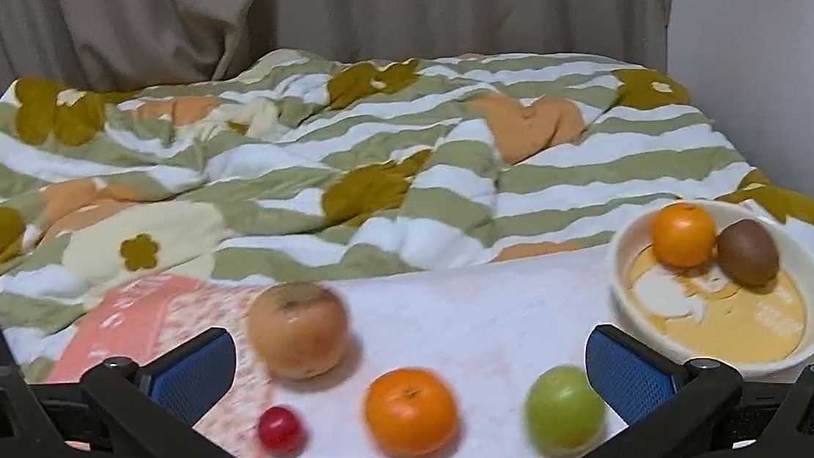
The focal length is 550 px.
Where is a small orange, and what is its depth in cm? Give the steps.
Location: (412, 416)
Opposite edges: (368, 426), (453, 398)
Apparent span = √((453 - 368)² + (426 - 398)²) = 89 px
Actual span ≈ 5.3 cm
Depth = focal length × actual span / apparent span = 550 × 5.3 / 89 = 32.8 cm
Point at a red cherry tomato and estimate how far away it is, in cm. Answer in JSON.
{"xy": [278, 429], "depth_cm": 31.5}
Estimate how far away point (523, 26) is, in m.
1.468
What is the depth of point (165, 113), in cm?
108.0
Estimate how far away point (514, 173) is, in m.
0.927
